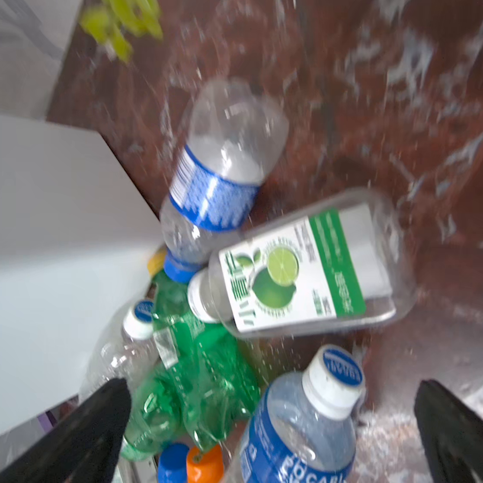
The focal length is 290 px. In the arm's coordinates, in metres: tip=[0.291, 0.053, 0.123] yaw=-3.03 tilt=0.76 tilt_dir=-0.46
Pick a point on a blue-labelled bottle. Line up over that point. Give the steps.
Blue-labelled bottle: at (231, 152)
Where the gripper would land: (351, 321)
Gap right in the image ≈ -0.074 m
Gap up in the image ≈ 0.085 m
Image right, in the arm's axes = (cos(yaw), sin(yaw)) = (cos(-3.03), sin(-3.03)) = (-0.994, -0.111)
Image up, in the arm's axes = (-sin(yaw), cos(yaw)) = (0.111, -0.994)
Move = gap right × image right + gap up × image up = -0.074 × (-0.994, -0.111) + 0.085 × (0.111, -0.994) = (0.083, -0.076) m
New position = tip + move = (0.291, 0.053) + (0.083, -0.076) = (0.374, -0.023) m
Length of the move = √(0.083² + (-0.076)²) = 0.113 m
Lined up already (within 0.02 m)? 0.113 ≥ 0.02, so no
